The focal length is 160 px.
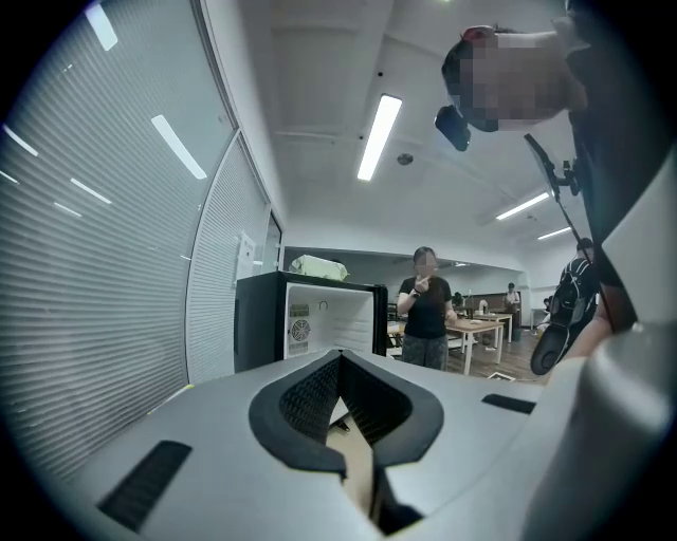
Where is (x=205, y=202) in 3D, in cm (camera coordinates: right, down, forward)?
(-77.6, -41.3, 74.3)

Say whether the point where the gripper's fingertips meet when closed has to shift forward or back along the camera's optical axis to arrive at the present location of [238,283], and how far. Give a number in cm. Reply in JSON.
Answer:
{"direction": "forward", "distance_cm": 40.9}

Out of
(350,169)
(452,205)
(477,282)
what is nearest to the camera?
(350,169)

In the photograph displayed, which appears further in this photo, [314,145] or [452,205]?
[452,205]

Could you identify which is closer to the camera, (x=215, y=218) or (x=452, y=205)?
(x=215, y=218)

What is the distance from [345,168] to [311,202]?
37.05 inches

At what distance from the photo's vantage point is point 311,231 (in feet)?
9.950

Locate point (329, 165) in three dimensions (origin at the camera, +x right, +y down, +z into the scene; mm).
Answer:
(-150, -1986, 2648)

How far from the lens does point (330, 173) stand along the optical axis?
9.345 ft

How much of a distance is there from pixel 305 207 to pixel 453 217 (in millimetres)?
3587

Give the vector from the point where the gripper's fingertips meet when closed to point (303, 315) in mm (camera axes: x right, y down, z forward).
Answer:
(-142, 115, 494)

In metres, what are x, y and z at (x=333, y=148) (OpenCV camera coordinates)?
(-0.064, -2.083, 2.299)

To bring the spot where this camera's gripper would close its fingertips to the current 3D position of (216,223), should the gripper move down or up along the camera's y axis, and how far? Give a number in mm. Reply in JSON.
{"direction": "up", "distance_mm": 382}

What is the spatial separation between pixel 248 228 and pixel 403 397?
1.701 meters

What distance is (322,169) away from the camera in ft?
9.030

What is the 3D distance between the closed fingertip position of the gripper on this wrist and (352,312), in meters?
0.554

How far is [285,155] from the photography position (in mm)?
2227

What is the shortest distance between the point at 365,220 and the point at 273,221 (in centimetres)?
179.9

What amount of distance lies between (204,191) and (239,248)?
60.5cm

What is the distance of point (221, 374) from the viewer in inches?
35.82

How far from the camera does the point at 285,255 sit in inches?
132.00

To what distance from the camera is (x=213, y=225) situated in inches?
34.32

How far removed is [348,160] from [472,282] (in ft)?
16.219

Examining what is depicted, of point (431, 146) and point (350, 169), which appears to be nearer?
point (431, 146)

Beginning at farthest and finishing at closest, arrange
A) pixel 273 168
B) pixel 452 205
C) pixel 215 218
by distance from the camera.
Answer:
pixel 452 205 → pixel 273 168 → pixel 215 218

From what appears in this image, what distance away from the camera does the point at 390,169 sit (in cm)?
269.2

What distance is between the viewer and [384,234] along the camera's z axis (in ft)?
10.492
